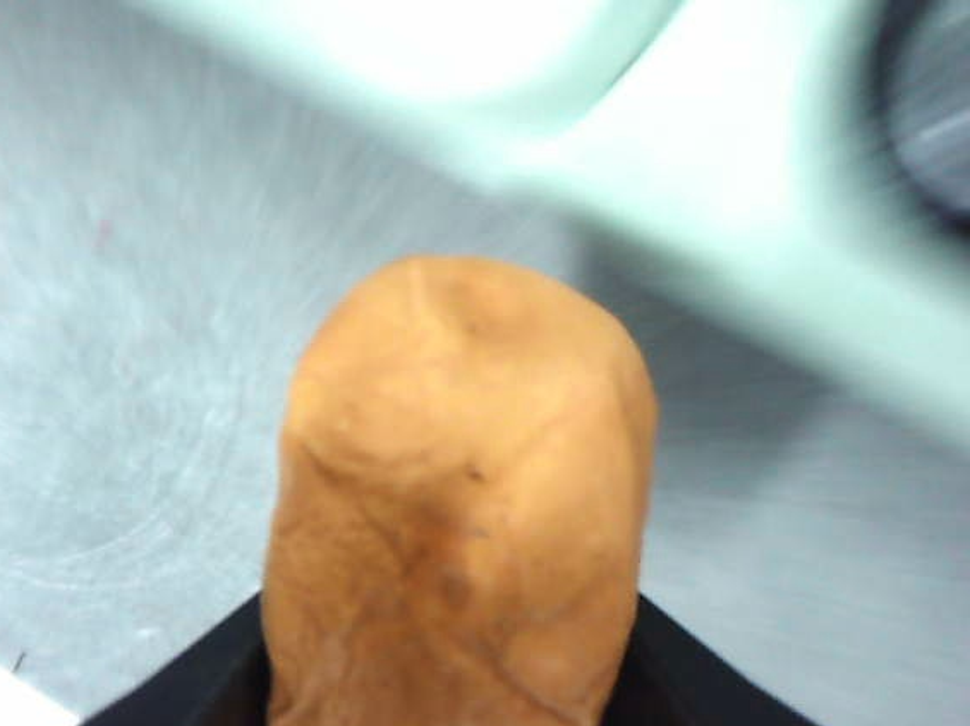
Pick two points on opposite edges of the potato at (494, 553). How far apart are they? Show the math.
Actual span ≈ 4.6 cm
Edge pixels: (272, 529), (639, 569)
Span in pixels = √((639 - 272)² + (569 - 529)²) = 369 px
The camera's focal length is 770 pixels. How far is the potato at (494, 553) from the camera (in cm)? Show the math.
Depth = focal length × actual span / span in pixels = 770 × 4.6 / 369 = 9.6 cm
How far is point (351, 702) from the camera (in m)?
0.093
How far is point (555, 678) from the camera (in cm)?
9.1
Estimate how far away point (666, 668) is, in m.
0.088
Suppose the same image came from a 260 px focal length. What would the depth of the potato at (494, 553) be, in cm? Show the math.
Depth = focal length × actual span / span in pixels = 260 × 4.6 / 369 = 3.2 cm
